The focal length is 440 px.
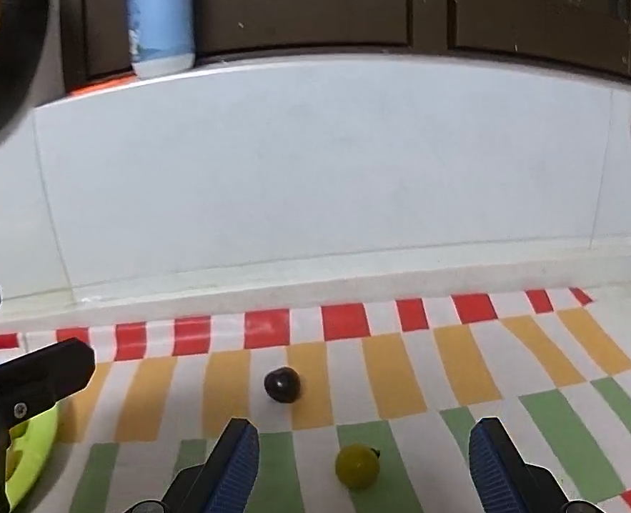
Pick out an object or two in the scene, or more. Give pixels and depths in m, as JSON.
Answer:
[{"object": "green plate", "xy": [33, 452], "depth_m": 0.261}, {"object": "yellow fruit", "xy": [358, 465], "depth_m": 0.244}, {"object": "checked cloth", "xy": [572, 445], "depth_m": 0.255}]

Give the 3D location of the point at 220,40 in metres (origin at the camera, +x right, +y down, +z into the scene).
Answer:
(-0.099, -0.218, 0.399)

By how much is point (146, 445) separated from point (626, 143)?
1.878 ft

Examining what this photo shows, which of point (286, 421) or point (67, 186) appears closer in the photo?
point (286, 421)

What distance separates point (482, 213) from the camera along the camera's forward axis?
0.430 meters

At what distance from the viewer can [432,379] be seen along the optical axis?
13.45 inches

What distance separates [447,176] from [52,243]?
0.398 m

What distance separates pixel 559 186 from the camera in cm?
42.5

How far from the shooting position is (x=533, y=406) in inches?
11.78

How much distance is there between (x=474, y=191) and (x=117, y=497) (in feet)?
1.351

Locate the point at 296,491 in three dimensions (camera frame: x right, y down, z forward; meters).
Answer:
(-0.015, 0.147, 0.251)

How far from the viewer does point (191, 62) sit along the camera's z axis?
1.220 ft

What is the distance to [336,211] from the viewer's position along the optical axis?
414mm

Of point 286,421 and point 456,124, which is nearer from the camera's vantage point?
point 286,421

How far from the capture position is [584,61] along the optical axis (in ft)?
1.408

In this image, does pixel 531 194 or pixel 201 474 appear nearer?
pixel 201 474

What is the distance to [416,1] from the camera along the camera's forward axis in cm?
39.9

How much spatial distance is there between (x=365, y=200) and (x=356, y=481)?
0.256 metres
